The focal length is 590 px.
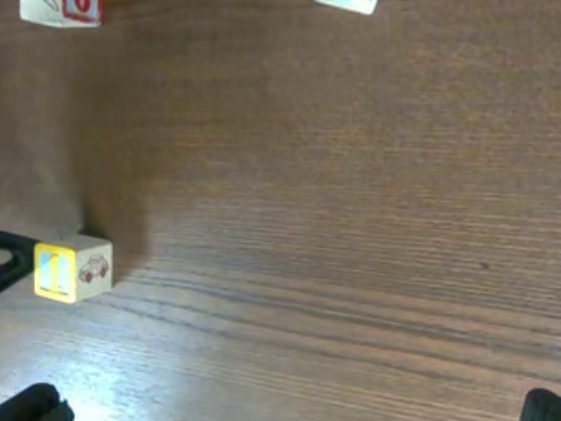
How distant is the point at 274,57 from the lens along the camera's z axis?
0.953 feet

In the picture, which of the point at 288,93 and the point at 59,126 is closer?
the point at 288,93

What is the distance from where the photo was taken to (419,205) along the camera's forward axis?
26.8 centimetres

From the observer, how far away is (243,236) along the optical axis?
1.016ft

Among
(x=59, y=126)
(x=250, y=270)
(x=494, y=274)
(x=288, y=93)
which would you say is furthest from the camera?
(x=59, y=126)

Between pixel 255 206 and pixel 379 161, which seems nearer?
pixel 379 161

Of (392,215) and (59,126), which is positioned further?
(59,126)

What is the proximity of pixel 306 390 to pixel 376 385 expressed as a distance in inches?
1.48

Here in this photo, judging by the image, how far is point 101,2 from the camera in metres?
0.329

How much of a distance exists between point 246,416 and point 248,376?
0.023 m

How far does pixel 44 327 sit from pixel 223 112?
7.43 inches

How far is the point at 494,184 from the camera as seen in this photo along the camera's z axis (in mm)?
254

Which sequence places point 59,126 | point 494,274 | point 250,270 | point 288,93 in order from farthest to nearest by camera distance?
point 59,126 > point 250,270 > point 288,93 > point 494,274

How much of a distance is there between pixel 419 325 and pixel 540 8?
0.147 metres

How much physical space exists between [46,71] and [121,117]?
0.063 metres

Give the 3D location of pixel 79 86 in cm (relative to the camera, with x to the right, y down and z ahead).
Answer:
(-11.7, -7.2, 34.5)

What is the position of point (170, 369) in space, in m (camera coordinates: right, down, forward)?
(-0.063, 0.090, 0.340)

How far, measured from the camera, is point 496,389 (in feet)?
0.865

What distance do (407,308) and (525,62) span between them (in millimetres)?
120

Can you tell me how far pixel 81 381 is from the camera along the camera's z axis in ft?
1.219

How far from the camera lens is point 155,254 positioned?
0.335 metres

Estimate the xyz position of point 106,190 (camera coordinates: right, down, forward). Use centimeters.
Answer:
(-10.1, -1.2, 34.5)

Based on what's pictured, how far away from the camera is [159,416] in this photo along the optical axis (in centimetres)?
34.7
